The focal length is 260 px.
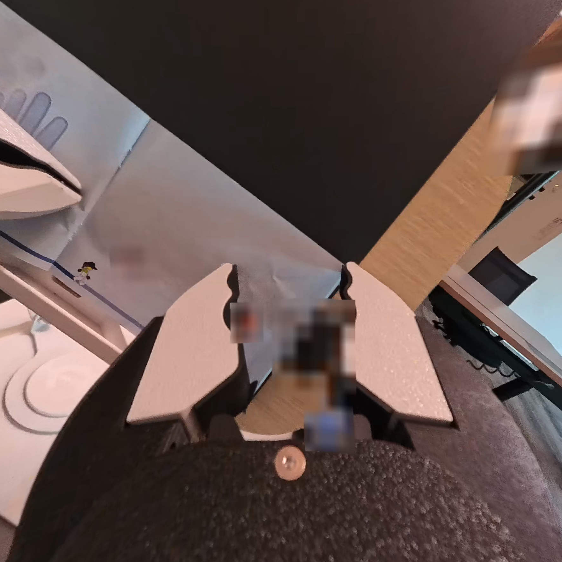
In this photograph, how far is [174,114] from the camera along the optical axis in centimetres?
13.5

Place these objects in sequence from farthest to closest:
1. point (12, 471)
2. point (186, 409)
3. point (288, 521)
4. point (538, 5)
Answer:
point (12, 471) → point (538, 5) → point (186, 409) → point (288, 521)

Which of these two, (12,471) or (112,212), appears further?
(12,471)

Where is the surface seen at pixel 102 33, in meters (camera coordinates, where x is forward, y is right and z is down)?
(0.134, -0.090, -0.126)

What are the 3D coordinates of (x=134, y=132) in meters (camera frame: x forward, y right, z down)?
(0.138, -0.076, -0.078)

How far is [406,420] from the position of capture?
0.06 meters

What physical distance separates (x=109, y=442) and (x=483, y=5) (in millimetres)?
216

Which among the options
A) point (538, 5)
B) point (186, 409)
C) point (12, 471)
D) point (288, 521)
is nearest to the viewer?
point (288, 521)

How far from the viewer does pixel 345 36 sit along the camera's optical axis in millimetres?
123

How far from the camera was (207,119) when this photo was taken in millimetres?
133

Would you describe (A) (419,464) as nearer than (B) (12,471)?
Yes

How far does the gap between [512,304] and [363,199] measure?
16.440 ft

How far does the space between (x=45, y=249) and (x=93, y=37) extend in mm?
113

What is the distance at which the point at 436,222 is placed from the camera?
12.6 cm

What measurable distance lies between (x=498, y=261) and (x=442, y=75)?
2499 mm

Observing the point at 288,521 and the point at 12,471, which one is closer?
the point at 288,521

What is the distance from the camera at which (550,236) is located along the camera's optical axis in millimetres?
3352

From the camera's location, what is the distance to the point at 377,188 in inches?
5.02

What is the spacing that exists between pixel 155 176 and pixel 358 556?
0.524 feet

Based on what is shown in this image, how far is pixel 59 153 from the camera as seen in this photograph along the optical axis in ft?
0.46

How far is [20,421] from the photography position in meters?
0.22

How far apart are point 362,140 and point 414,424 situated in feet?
0.41

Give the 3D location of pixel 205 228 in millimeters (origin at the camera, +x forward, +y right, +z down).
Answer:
(138, -39, -28)
